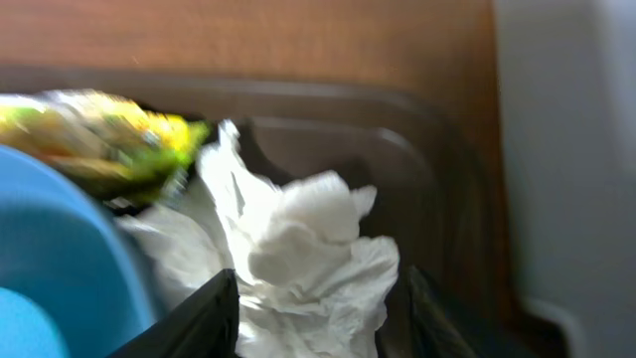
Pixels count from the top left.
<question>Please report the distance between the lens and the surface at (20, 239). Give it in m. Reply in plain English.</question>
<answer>That's 0.136 m.</answer>
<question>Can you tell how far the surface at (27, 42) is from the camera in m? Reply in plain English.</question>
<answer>Estimated at 0.188 m.</answer>
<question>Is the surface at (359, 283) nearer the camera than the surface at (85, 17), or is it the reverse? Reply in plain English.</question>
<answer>The nearer one is the surface at (359, 283).</answer>
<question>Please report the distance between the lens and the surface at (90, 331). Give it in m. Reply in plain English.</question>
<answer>Maybe 0.127 m.</answer>
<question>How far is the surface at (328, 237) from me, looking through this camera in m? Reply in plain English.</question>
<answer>Somewhere near 0.108 m.</answer>
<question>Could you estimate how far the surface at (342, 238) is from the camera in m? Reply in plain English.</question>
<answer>I'd say 0.110 m.</answer>
